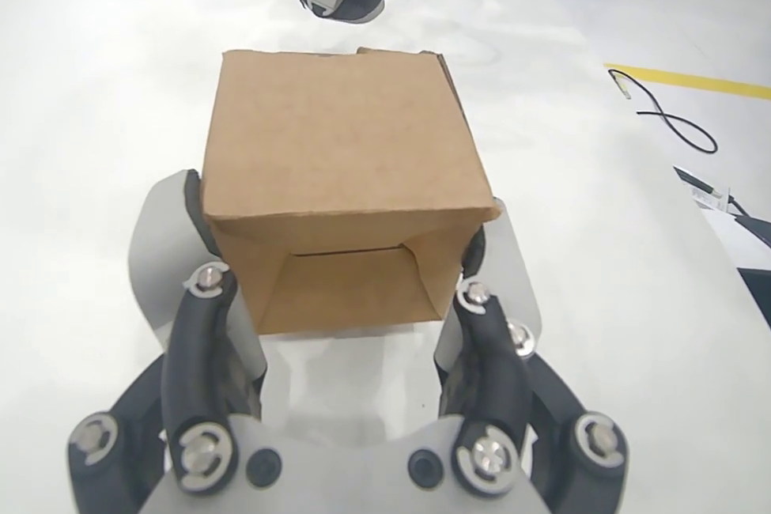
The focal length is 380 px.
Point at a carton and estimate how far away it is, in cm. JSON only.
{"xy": [343, 159], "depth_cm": 10.4}
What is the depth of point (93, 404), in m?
0.142
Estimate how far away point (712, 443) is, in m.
0.152
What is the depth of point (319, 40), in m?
0.327
